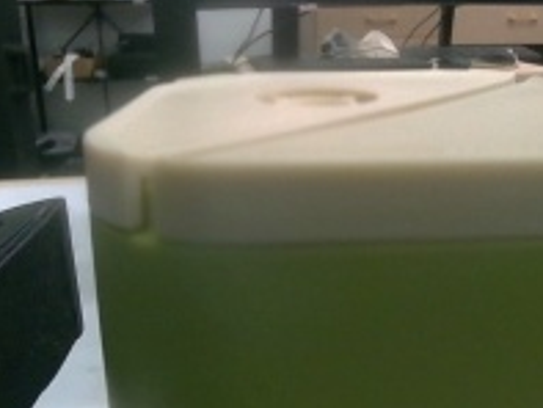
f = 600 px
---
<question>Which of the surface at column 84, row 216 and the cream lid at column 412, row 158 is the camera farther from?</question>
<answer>As for the surface at column 84, row 216 and the cream lid at column 412, row 158, the farther away is the surface at column 84, row 216.</answer>
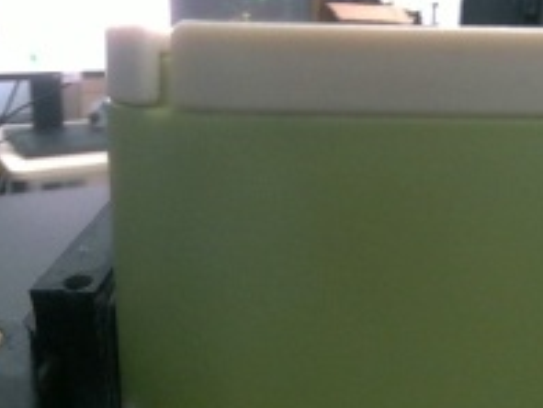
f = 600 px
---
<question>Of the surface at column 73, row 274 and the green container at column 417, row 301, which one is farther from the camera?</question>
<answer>Of the green container at column 417, row 301 and the surface at column 73, row 274, the one farther from the camera is the surface at column 73, row 274.</answer>
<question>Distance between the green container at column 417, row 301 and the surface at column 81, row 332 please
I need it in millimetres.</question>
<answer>The direct distance between the green container at column 417, row 301 and the surface at column 81, row 332 works out to 42 millimetres.</answer>
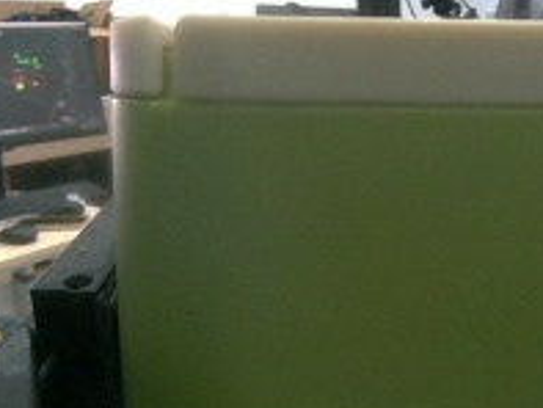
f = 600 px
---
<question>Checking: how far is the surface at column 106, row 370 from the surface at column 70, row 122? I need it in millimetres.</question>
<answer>From the surface at column 106, row 370 to the surface at column 70, row 122 it is 1670 millimetres.</answer>
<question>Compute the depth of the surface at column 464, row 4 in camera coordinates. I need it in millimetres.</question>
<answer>From the lens, the surface at column 464, row 4 is about 1305 millimetres away.</answer>
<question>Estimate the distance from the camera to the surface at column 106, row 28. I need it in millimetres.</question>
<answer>The surface at column 106, row 28 sits 2874 millimetres from the camera.</answer>
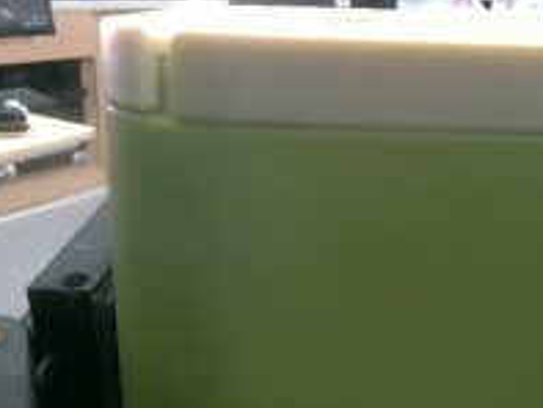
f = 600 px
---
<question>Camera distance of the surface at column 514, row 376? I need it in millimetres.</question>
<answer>The surface at column 514, row 376 lies at roughly 60 millimetres from the camera.</answer>
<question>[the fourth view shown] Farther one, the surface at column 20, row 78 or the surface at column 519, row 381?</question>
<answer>Of the surface at column 20, row 78 and the surface at column 519, row 381, the more remote from the camera is the surface at column 20, row 78.</answer>
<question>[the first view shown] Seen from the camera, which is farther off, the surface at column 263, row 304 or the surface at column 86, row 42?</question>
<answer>Of the surface at column 263, row 304 and the surface at column 86, row 42, the camera is farther from the surface at column 86, row 42.</answer>
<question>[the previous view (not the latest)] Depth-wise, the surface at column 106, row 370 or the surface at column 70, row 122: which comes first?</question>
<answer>Between the surface at column 106, row 370 and the surface at column 70, row 122, the one that comes first in depth is the surface at column 106, row 370.</answer>
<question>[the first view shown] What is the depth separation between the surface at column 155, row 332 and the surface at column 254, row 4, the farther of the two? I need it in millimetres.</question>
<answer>The offset in depth of the surface at column 254, row 4 relative to the surface at column 155, row 332 is 159 millimetres.</answer>
